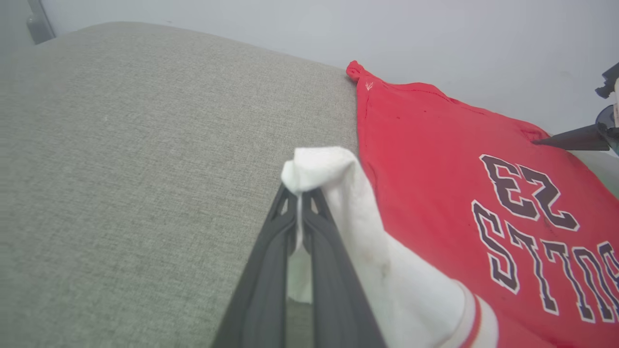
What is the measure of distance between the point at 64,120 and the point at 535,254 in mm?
392

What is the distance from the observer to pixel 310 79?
31.0cm

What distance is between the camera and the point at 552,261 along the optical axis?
7.15 inches

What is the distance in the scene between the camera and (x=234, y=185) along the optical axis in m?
0.168

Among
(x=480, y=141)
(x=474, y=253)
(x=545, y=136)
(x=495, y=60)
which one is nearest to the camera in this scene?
(x=474, y=253)

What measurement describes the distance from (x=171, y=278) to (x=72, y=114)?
16.8 cm

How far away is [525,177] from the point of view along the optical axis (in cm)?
25.3

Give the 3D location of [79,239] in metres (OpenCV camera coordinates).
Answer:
(-0.129, 0.041, 0.128)

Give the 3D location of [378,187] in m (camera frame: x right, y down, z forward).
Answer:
(0.058, 0.018, 0.193)

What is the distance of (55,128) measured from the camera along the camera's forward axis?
0.565 ft

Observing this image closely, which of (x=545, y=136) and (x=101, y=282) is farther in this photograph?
(x=545, y=136)

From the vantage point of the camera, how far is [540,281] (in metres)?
0.167

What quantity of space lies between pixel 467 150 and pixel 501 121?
15.8 cm

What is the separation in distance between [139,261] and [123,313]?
1.02 inches

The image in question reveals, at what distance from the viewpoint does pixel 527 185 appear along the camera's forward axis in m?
0.243

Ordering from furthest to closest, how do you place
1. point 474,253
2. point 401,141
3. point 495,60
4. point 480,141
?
1. point 495,60
2. point 480,141
3. point 401,141
4. point 474,253

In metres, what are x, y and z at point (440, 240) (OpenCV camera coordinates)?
(0.097, 0.055, 0.172)

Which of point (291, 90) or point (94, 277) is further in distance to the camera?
point (291, 90)

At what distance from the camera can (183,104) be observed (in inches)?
8.52

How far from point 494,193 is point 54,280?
329mm

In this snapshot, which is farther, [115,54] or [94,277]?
[115,54]

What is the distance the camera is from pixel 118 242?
13.1cm

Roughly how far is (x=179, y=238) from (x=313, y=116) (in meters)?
0.163
